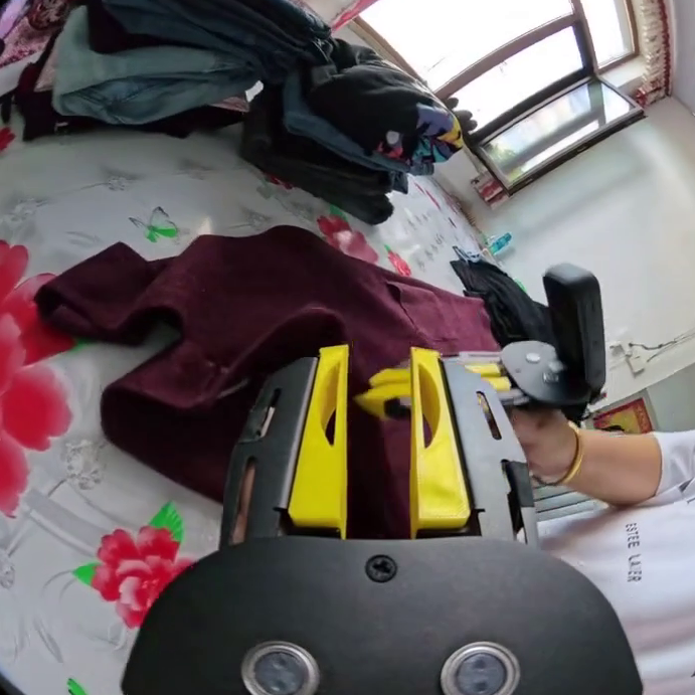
Quick one: the surface at (154, 213) nearer the lens than the surface at (218, 149)?
[A] No [B] Yes
Answer: [B] Yes
Along the viewing direction, how far away is the surface at (519, 277)?
[A] 369.5 cm [B] 222.7 cm
Answer: [B] 222.7 cm
Please compare the surface at (300, 466) and the surface at (620, 214) and say which is nearer to the camera.
[A] the surface at (620, 214) [B] the surface at (300, 466)
Answer: [B] the surface at (300, 466)
How far back from the lens is the surface at (169, 268)?
[A] 22.6 cm [B] 38.1 cm [C] 64.3 cm
Answer: [A] 22.6 cm
Please estimate how far the surface at (300, 466) lies from the surface at (519, 277).
[A] 275.0 cm [B] 160.9 cm [C] 55.1 cm [D] 94.2 cm
Answer: [A] 275.0 cm
Guess how far the surface at (509, 143) is from the lens.
[A] 143.5 cm [B] 100.9 cm [C] 70.9 cm [D] 204.0 cm
Answer: [D] 204.0 cm
